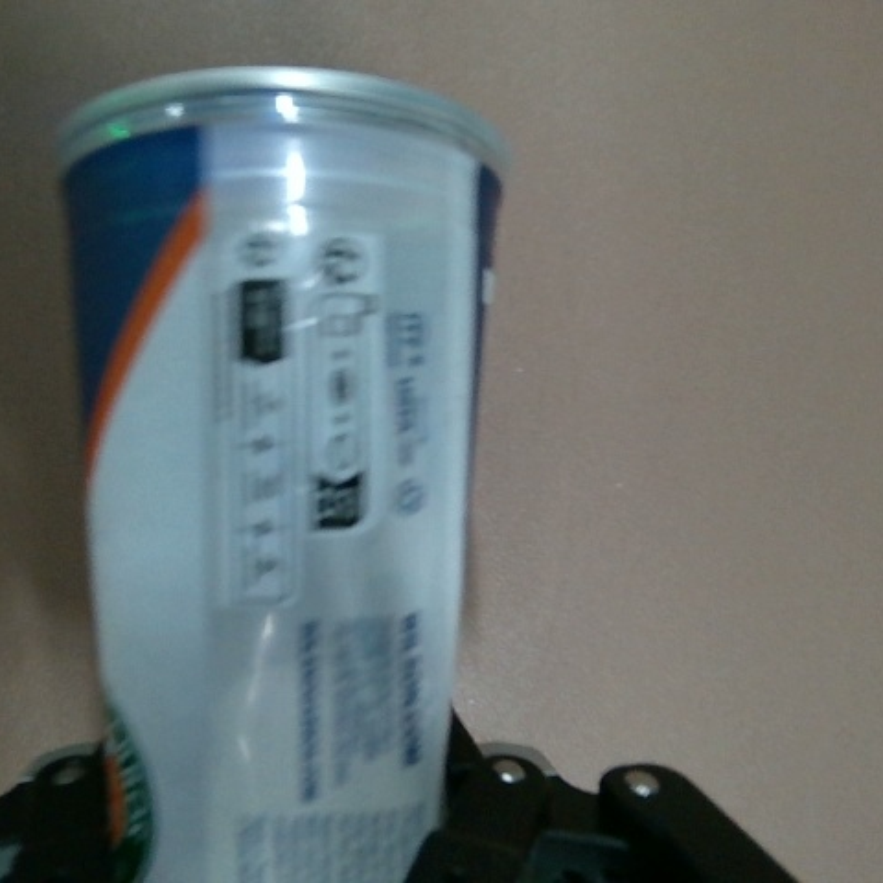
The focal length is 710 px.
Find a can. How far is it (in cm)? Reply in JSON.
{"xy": [284, 225], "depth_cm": 9.0}
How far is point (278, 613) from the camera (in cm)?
9.5
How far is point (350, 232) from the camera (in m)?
0.092
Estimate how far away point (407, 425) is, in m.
0.098
